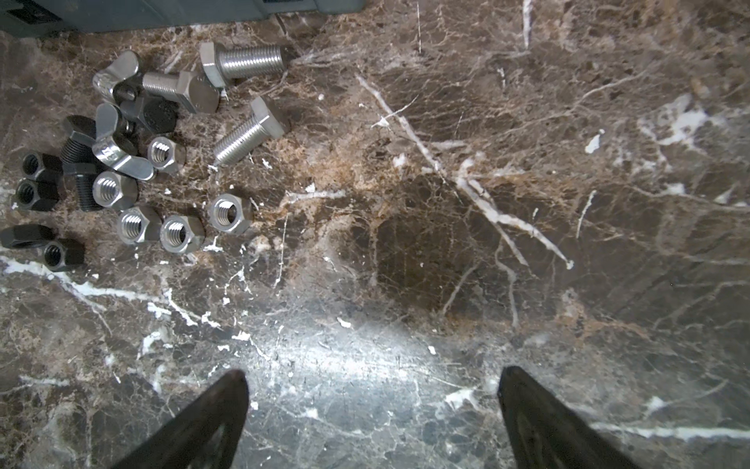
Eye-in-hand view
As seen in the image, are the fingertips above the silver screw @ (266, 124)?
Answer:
No.
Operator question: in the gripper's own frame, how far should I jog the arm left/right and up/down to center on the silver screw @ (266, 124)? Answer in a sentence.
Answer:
The alignment correction needed for the silver screw @ (266, 124) in the tool frame is 6.7 centimeters to the left and 7.1 centimeters up.
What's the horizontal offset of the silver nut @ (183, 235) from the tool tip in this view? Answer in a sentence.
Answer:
The lateral move that lines the hand up with the silver nut @ (183, 235) is 13.8 centimeters to the left.
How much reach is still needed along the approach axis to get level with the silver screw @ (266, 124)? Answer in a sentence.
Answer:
The axial distance from the jaws to the silver screw @ (266, 124) is 11.0 centimeters.
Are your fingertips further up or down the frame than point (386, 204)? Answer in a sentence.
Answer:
In the frame, the fingertips appear further down.
